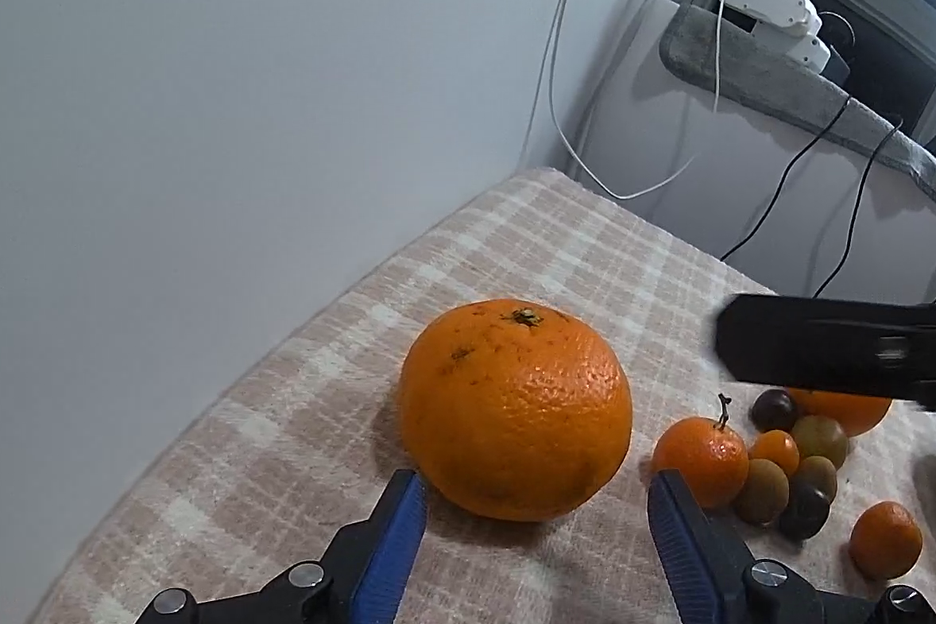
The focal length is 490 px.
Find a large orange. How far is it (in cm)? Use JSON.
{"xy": [514, 401], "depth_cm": 12.4}
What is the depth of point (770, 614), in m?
0.060
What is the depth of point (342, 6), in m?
0.108
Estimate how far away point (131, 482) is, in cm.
10.6
